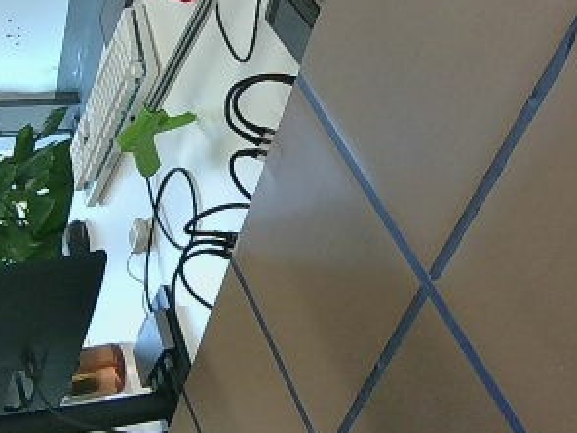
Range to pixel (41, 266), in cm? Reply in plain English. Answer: Measured from the camera, pixel (41, 266) is 108.7 centimetres away.
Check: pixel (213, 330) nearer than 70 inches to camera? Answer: Yes.
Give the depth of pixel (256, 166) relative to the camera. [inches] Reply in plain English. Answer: The z-distance from the camera to pixel (256, 166) is 38.1 inches.
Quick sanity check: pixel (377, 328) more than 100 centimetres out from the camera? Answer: No.
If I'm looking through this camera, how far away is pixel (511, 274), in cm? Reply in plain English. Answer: Pixel (511, 274) sits 57.4 centimetres from the camera.
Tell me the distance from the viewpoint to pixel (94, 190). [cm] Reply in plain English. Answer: Measured from the camera, pixel (94, 190) is 159.2 centimetres away.
